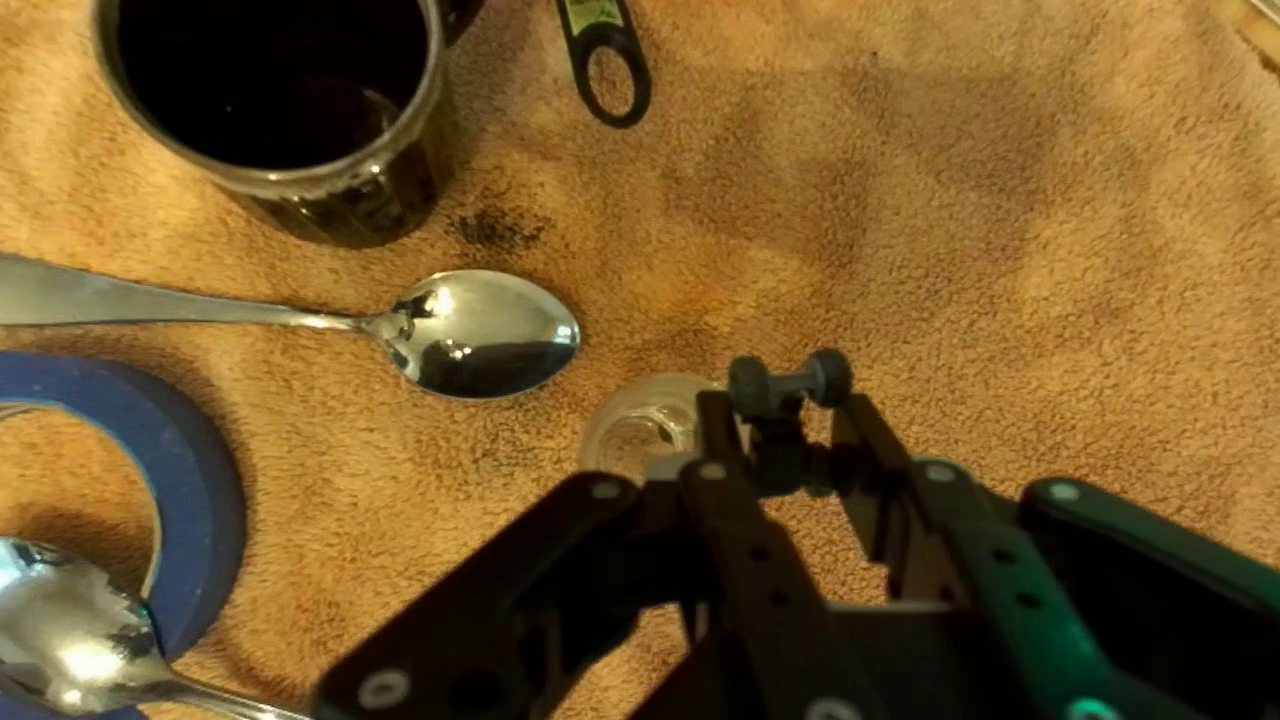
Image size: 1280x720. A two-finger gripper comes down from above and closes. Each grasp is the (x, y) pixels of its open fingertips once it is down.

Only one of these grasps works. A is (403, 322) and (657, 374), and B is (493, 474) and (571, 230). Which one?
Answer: B

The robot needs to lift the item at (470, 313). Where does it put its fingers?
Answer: [[424, 423], [546, 264]]

